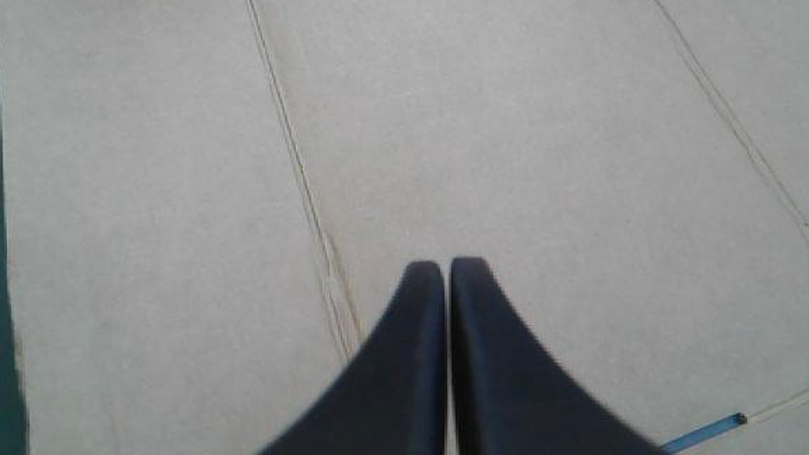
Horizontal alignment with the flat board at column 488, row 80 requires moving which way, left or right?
right
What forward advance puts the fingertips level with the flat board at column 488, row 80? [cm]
about 25.8 centimeters
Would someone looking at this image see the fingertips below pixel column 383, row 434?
no
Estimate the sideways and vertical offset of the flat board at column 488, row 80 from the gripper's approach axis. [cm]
right 2.7 centimeters, down 3.6 centimeters
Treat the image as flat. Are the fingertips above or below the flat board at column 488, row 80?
below
